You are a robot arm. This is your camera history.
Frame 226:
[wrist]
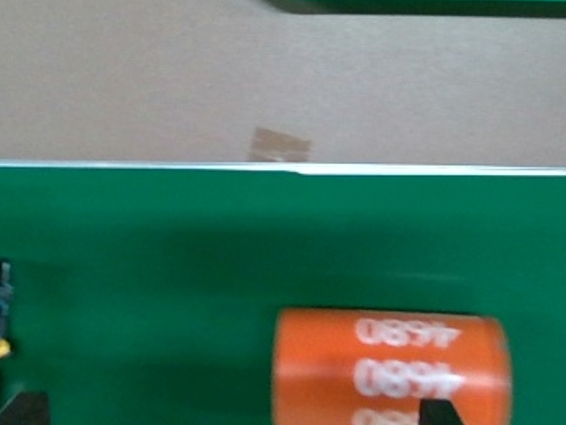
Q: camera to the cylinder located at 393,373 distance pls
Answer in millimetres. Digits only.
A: 211
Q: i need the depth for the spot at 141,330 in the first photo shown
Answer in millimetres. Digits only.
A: 261
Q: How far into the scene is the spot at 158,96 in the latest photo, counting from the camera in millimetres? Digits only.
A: 319
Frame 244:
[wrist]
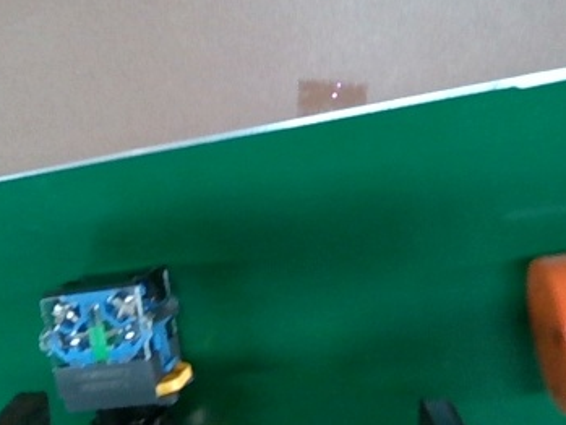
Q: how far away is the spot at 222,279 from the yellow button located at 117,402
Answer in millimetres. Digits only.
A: 51
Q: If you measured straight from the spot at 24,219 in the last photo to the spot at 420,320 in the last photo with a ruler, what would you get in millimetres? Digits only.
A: 140
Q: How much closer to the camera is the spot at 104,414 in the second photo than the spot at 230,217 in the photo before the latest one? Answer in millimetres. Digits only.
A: 57
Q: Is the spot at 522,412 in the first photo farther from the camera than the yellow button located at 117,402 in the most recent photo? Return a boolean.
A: True
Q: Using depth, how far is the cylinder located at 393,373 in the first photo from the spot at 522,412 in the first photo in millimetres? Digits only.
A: 76
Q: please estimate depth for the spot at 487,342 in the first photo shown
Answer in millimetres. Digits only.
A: 214
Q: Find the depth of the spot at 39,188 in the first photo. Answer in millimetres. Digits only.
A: 257
